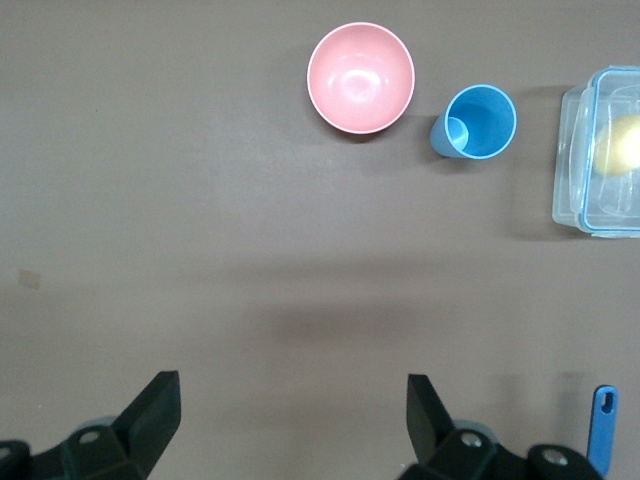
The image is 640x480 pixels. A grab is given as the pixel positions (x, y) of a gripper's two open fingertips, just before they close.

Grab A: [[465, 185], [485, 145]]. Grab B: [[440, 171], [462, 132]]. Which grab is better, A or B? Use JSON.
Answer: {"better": "B", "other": "blocked"}

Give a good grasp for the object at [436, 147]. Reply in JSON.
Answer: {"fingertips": [[430, 155], [459, 134]]}

